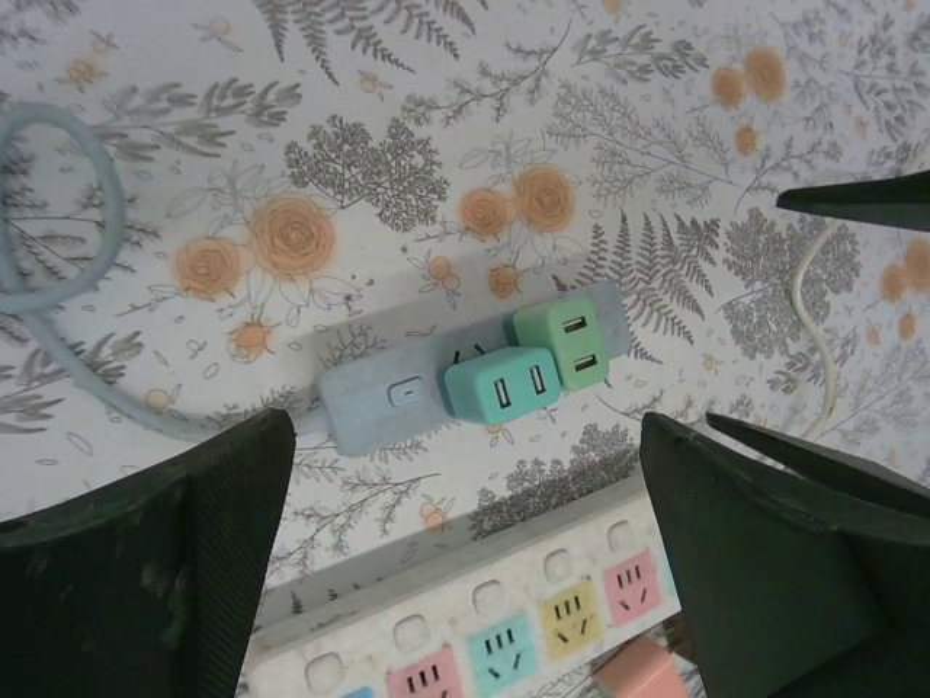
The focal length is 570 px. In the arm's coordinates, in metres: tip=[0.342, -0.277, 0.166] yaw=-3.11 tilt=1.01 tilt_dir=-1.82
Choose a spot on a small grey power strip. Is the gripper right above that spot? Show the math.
Small grey power strip: at (381, 402)
Where the gripper would land: (358, 411)
Gap right in the image ≈ 0.010 m
Gap up in the image ≈ 0.005 m
Image right, in the arm's axes = (cos(yaw), sin(yaw)) = (cos(-3.11), sin(-3.11)) = (-1.000, -0.032)
Image up, in the arm's axes = (-sin(yaw), cos(yaw)) = (0.032, -1.000)
Move = gap right · image right + gap up · image up = 0.010 · (-1.000, -0.032) + 0.005 · (0.032, -1.000) = (-0.010, -0.005) m
Goal = tip + move = (0.342, -0.277) + (-0.010, -0.005) = (0.332, -0.282) m
Distance to move = √((-0.010)² + (-0.005)²) = 0.011 m
Lined up (within 0.02 m)? 0.011 < 0.02, so yes
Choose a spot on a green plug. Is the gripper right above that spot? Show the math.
Green plug: at (571, 339)
Where the gripper would land: (358, 411)
Gap right in the image ≈ 0.085 m
Gap up in the image ≈ 0.032 m
Image right, in the arm's axes = (cos(yaw), sin(yaw)) = (cos(-3.11), sin(-3.11)) = (-1.000, -0.032)
Image up, in the arm's axes = (-sin(yaw), cos(yaw)) = (0.032, -1.000)
Move = gap right · image right + gap up · image up = 0.085 · (-1.000, -0.032) + 0.032 · (0.032, -1.000) = (-0.084, -0.035) m
Goal = tip + move = (0.342, -0.277) + (-0.084, -0.035) = (0.258, -0.312) m
Distance to move = √((-0.084)² + (-0.035)²) = 0.091 m
Lined up (within 0.02 m)? 0.091 ≥ 0.02, so no
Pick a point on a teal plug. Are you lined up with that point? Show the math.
Teal plug: at (500, 390)
Where the gripper would land: (358, 411)
Gap right in the image ≈ 0.050 m
Gap up in the image ≈ 0.009 m
Image right, in the arm's axes = (cos(yaw), sin(yaw)) = (cos(-3.11), sin(-3.11)) = (-1.000, -0.032)
Image up, in the arm's axes = (-sin(yaw), cos(yaw)) = (0.032, -1.000)
Move = gap right · image right + gap up · image up = 0.050 · (-1.000, -0.032) + 0.009 · (0.032, -1.000) = (-0.050, -0.011) m
Goal = tip + move = (0.342, -0.277) + (-0.050, -0.011) = (0.292, -0.288) m
Distance to move = √((-0.050)² + (-0.011)²) = 0.051 m
Lined up (within 0.02 m)? 0.051 ≥ 0.02, so no
